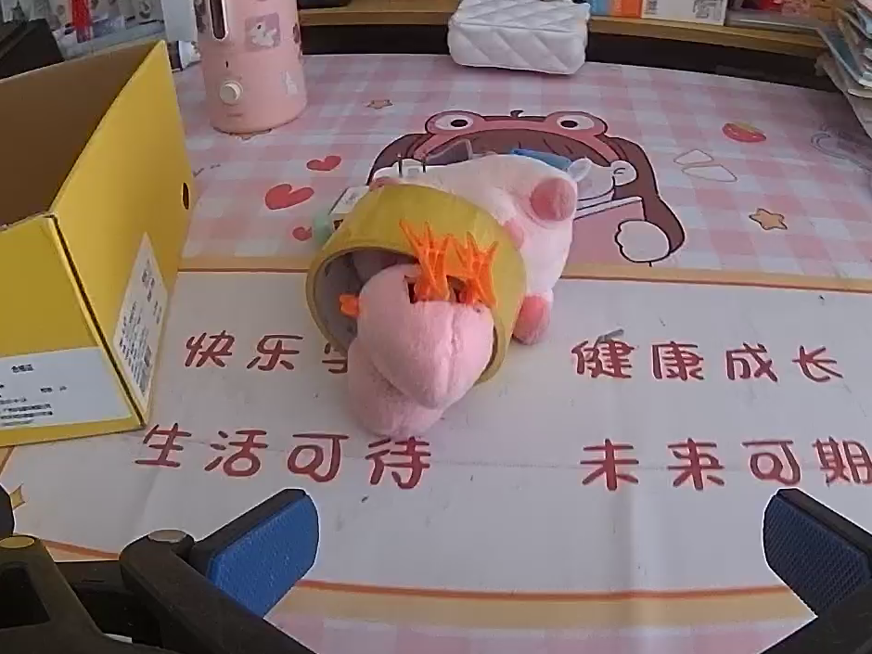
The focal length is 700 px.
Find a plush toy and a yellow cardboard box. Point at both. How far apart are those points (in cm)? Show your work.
Plush toy: pixel (441, 264), depth ≈ 27.1 cm
Yellow cardboard box: pixel (3, 235), depth ≈ 20.3 cm
Offset across the image ≈ 16.4 cm
Depth offset = 27.1 - 20.3 = 6.8 cm
Distance = √(offset across the image² + depth offset²) = √(16.4² + 6.8²) = 17.8 cm
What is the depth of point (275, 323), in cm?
33.7
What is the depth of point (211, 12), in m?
0.43
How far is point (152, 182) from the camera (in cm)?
33.0
